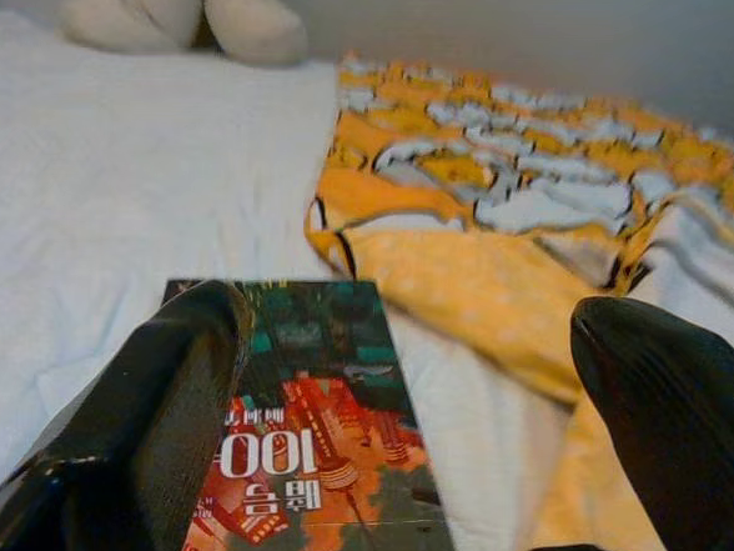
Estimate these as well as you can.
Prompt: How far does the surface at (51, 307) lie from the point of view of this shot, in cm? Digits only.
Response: 32.9

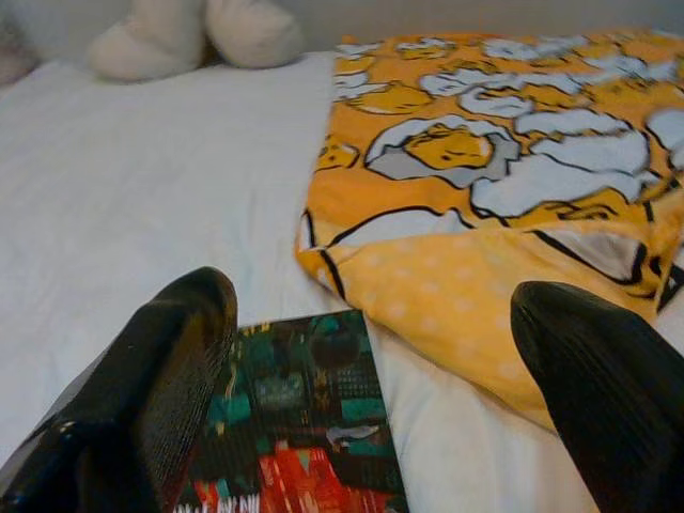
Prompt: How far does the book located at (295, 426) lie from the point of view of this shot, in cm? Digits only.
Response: 23.5

